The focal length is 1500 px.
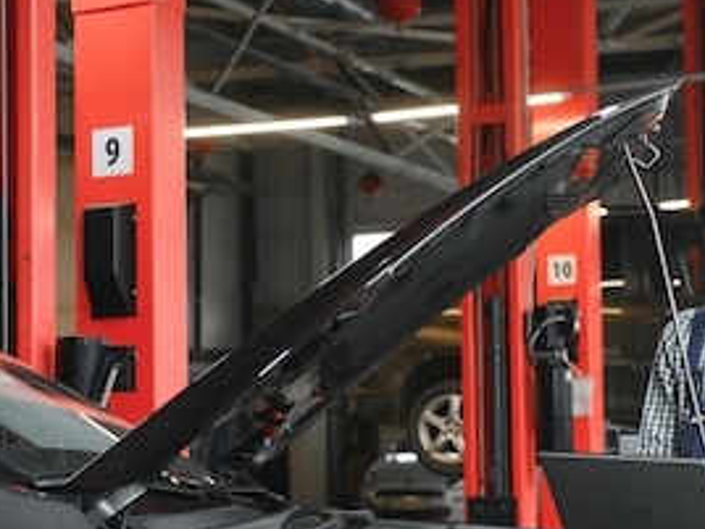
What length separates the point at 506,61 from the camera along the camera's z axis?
766 cm

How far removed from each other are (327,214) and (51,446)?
18009 mm

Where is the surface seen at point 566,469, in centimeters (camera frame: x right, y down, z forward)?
(35, 34, 254)

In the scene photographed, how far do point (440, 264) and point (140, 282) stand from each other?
2707 millimetres

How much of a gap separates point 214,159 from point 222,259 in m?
1.33

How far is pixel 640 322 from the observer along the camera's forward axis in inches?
395

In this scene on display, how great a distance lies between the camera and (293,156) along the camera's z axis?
20268 millimetres

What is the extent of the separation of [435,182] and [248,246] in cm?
361

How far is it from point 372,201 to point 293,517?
18010 millimetres

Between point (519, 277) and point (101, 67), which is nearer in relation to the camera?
point (101, 67)

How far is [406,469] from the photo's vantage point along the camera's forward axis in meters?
11.1

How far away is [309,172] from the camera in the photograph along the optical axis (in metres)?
20.2

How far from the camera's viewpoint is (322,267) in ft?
65.5

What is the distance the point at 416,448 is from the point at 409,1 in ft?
10.1

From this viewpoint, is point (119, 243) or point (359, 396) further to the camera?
point (359, 396)

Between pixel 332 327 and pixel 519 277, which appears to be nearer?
pixel 332 327

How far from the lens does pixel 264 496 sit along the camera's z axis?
7.99 feet

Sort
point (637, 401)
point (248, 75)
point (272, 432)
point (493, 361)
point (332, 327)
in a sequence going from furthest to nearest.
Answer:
point (248, 75) → point (637, 401) → point (493, 361) → point (272, 432) → point (332, 327)

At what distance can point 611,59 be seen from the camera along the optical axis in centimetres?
1900

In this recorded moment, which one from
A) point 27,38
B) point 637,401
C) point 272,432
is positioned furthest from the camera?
point 637,401

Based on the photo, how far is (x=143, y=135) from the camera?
4940 millimetres

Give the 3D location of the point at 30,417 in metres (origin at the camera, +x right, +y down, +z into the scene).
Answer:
(-0.46, 0.22, 2.12)

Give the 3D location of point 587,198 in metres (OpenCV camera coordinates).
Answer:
(0.39, -0.11, 2.58)
